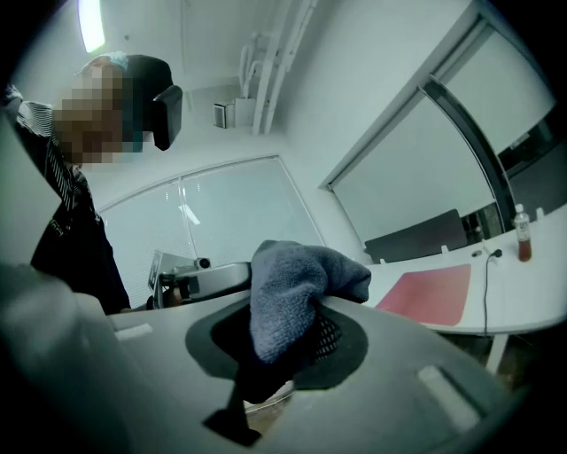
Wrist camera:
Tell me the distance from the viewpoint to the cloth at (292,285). Approximately 3.0 inches.
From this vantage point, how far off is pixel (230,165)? Approximately 52.8 inches.
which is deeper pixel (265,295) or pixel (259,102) Pixel (259,102).
